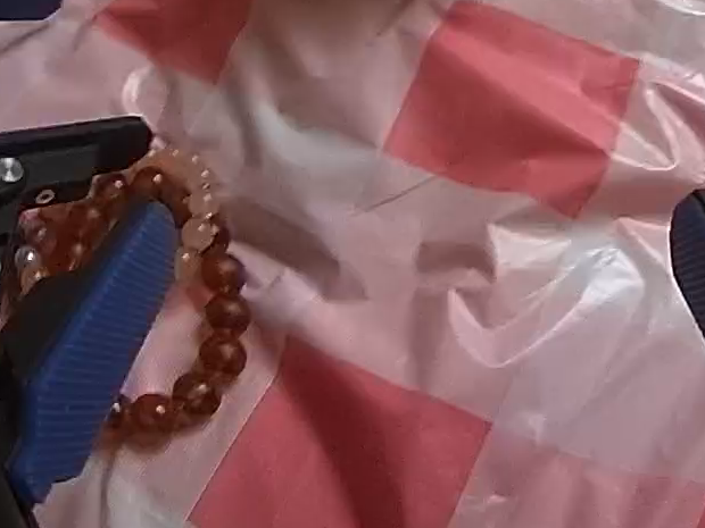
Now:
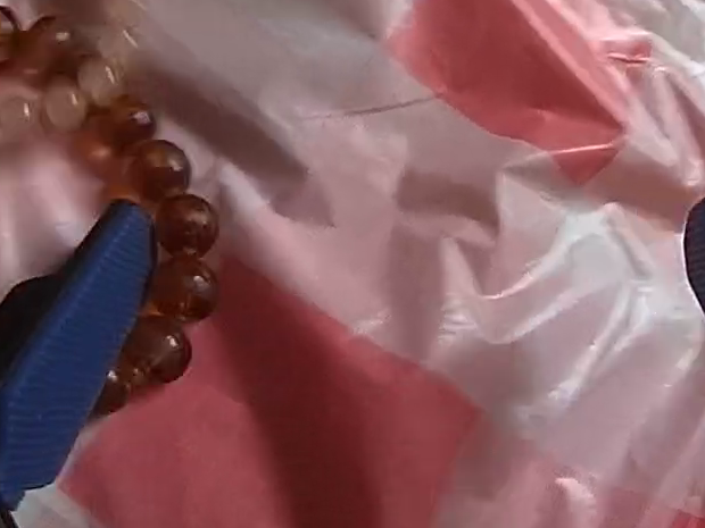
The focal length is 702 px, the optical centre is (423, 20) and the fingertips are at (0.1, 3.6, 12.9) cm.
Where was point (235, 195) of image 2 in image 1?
[291, 292]
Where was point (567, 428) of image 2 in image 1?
[585, 428]
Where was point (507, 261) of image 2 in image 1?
[506, 298]
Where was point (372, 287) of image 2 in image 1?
[396, 341]
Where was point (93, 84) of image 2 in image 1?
[191, 236]
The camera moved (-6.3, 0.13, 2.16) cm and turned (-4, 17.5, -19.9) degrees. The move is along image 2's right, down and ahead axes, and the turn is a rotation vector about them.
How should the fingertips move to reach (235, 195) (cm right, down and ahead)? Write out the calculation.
In image 1: (291, 292)
Lens distortion: large, but it has little effect on this depth
Without the rotation = (291, 292) rotated by (4, -17.5, 19.9) degrees = (-33, 163)
Shift in x = -33 - 235 = -268 px
Pixels from centre = -33 - 423 = -456 px
Depth = (focal length * move right - pixels from centre * move ahead) / shift = (702 * (-6.3) - (-456) * 2.16) / (-268) = (-4422.6 - (-984.96)) / (-268) = -3437.64 / (-268) = 12.8 cm
Right of the camera ≈ -3.6 cm
Down from the camera ≈ 3.4 cm
Offset = (right, down, depth) - fingertips = (-3.6, 3.4, 12.8) - (0.1, 3.6, 12.9) = (-3.7, -0.2, -0.1) cm
Is that point where the fingertips would close? maybe
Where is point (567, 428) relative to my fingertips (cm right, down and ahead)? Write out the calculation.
In image 1: (585, 428)
Lens distortion: large, but it has little effect on this depth
Without the rotation = (585, 428) rotated by (4, -17.5, 19.9) degrees = (235, 361)
Shift in x = 235 - 567 = -332 px
Pixels from centre = 235 - 423 = -188 px
Depth = (focal length * move right - pixels from centre * move ahead) / shift = (702 * (-6.3) - (-188) * 2.16) / (-332) = (-4422.6 - (-406.08)) / (-332) = -4016.52 / (-332) = 12.1 cm
Right of the camera ≈ 2.9 cm
Down from the camera ≈ 8.2 cm
Offset = (right, down, depth) - fingertips = (2.9, 8.2, 12.1) - (0.1, 3.6, 12.9) = (2.8, 4.6, -0.8) cm
Is that point where the fingertips would close? no
